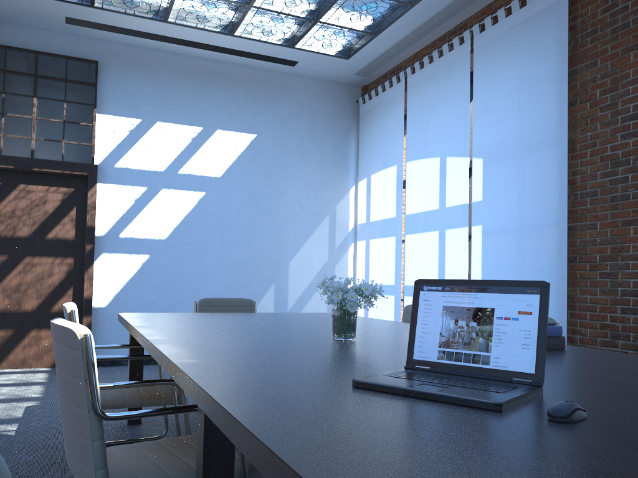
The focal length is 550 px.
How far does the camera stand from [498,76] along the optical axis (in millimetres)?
5395

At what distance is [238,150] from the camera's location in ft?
24.4

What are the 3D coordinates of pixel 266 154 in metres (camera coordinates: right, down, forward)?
(-0.72, -1.46, 7.60)

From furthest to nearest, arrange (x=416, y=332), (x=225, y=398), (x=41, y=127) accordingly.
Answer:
1. (x=41, y=127)
2. (x=416, y=332)
3. (x=225, y=398)

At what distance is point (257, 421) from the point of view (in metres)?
1.04

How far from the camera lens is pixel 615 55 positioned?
4291mm

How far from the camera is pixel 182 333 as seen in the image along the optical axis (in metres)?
2.71

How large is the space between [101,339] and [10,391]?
1615 mm

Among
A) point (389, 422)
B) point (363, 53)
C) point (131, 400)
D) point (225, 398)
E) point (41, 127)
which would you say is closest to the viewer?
point (389, 422)

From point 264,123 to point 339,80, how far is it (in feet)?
4.34

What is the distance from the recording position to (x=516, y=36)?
204 inches

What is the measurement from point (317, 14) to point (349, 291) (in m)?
4.58

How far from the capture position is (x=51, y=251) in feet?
21.5

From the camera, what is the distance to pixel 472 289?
153cm

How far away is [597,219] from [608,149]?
553 mm

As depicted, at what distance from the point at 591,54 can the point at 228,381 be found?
4.40 metres

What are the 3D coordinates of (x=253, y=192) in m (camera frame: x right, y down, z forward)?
(-0.89, -0.93, 7.51)

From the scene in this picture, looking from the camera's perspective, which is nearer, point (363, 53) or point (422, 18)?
point (422, 18)

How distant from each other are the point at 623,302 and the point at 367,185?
421 cm

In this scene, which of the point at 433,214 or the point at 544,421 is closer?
the point at 544,421

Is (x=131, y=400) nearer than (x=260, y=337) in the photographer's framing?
No

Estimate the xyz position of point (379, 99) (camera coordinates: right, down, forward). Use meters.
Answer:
(0.83, -2.20, 7.55)

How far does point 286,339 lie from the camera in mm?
2527
